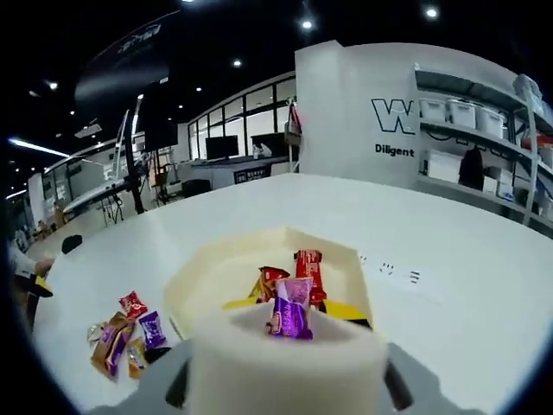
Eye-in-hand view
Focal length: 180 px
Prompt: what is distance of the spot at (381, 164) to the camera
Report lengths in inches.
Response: around 80.8 inches

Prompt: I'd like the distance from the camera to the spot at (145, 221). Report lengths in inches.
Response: around 15.8 inches

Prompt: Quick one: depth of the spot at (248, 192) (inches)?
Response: around 24.7 inches

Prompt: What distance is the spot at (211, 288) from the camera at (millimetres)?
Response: around 183 millimetres

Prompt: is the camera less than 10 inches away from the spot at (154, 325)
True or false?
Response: true

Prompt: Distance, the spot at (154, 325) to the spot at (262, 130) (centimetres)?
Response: around 388.1 centimetres

